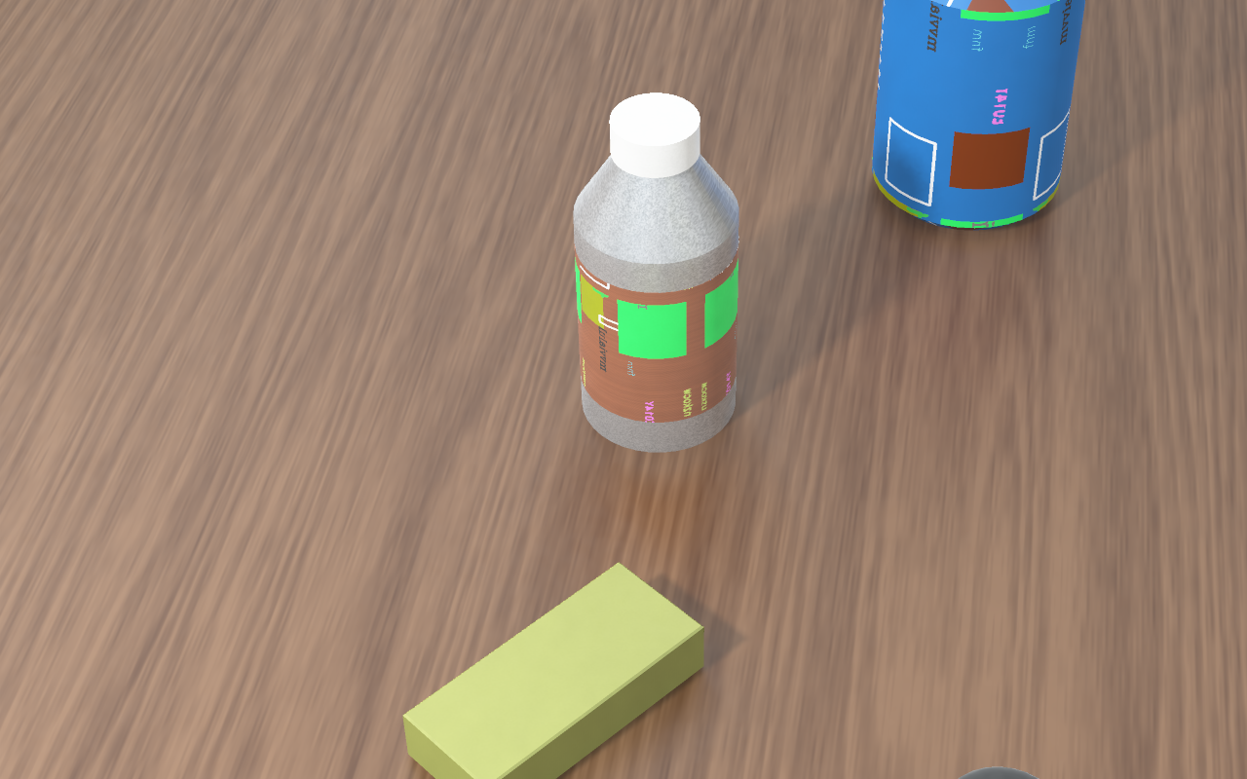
Which has more distance from the camera: the point at (1180, 155) or the point at (498, 740)?
Answer: the point at (1180, 155)
Which one is more in the foreground, the point at (1112, 364) or the block at (558, 685)?
Answer: the block at (558, 685)
What's the camera's distance to the bottle at (657, 282) (cm)?
Answer: 74cm
How far back from the lens is the point at (540, 683) (cm)?
Answer: 69cm
